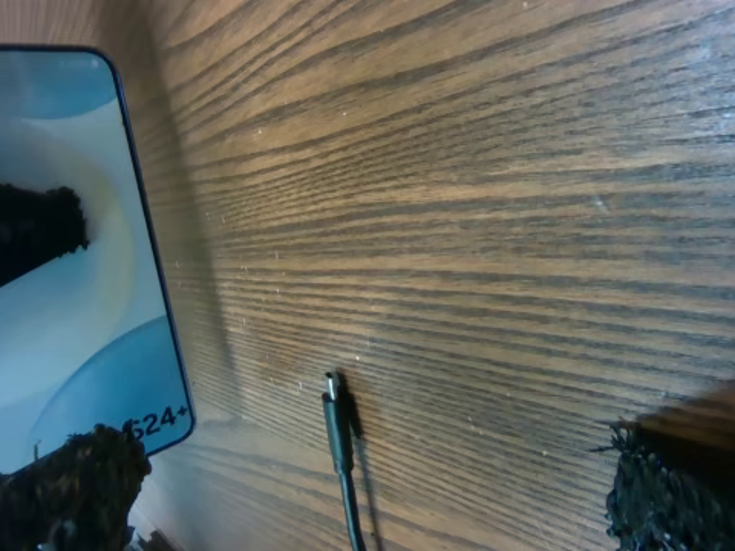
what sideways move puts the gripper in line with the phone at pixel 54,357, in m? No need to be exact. left by 0.12
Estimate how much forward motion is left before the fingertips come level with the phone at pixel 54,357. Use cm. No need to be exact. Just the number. 7
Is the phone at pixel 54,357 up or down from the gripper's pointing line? down
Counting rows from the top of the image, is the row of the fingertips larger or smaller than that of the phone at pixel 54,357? larger
